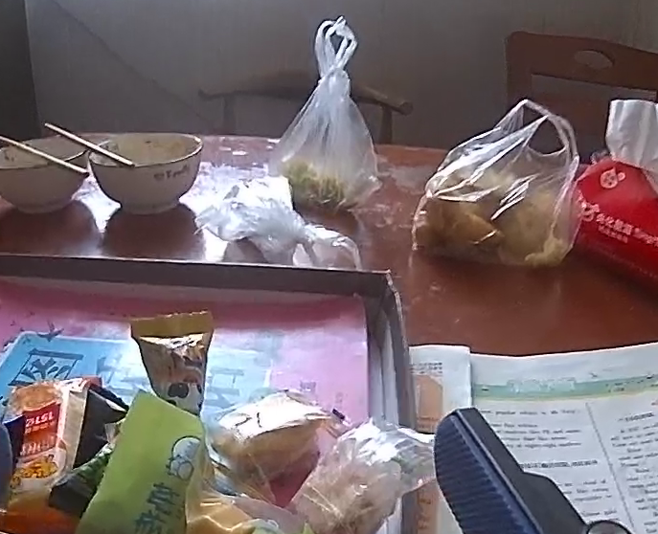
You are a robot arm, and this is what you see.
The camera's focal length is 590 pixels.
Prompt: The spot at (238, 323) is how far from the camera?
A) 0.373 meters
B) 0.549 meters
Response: A) 0.373 meters

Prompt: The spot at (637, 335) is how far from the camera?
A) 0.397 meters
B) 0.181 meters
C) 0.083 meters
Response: A) 0.397 meters

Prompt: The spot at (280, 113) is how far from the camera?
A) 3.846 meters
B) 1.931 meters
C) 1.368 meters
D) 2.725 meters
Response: C) 1.368 meters

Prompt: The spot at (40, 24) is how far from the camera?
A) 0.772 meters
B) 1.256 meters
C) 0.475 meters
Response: B) 1.256 meters

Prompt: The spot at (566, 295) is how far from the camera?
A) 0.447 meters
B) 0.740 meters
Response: A) 0.447 meters

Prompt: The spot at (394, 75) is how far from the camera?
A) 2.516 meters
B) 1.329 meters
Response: B) 1.329 meters

